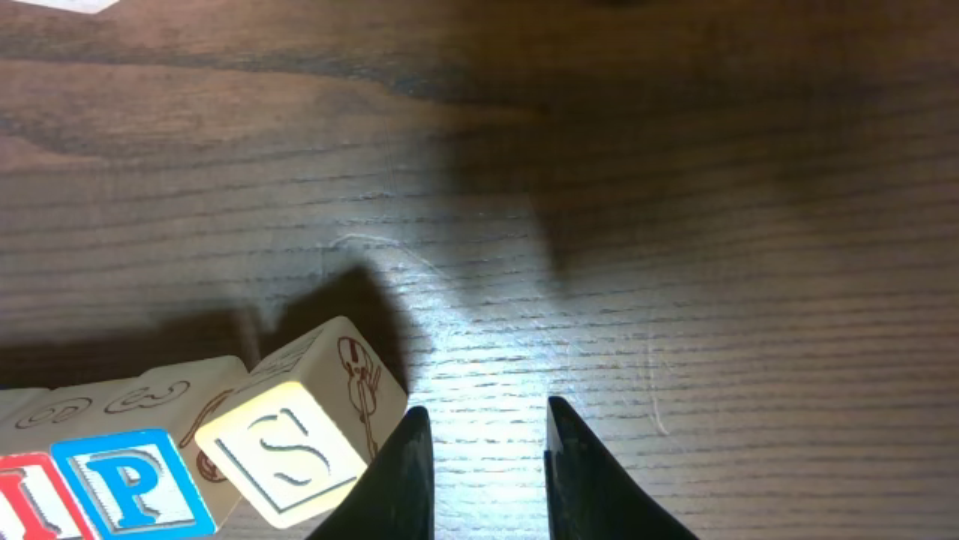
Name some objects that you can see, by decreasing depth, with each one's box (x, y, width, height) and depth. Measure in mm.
wooden letter block: [51, 357, 195, 183]; 105 mm
wooden letter block: [196, 316, 210, 212]; 100 mm

